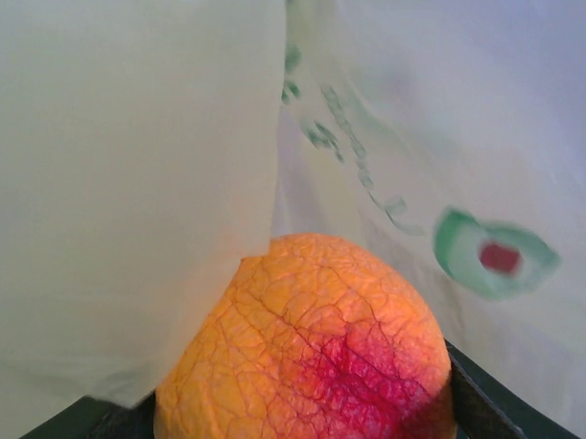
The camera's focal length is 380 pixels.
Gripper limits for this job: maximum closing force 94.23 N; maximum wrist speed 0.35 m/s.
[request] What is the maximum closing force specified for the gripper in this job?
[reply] The maximum closing force is specified as 94.23 N.
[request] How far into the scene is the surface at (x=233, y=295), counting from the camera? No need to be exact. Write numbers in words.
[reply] Three inches
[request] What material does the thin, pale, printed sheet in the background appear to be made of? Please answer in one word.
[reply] Plastic
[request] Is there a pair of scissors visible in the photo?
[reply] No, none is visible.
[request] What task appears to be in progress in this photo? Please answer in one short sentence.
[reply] The gripper appears to be handling a round object at a plastic bag.
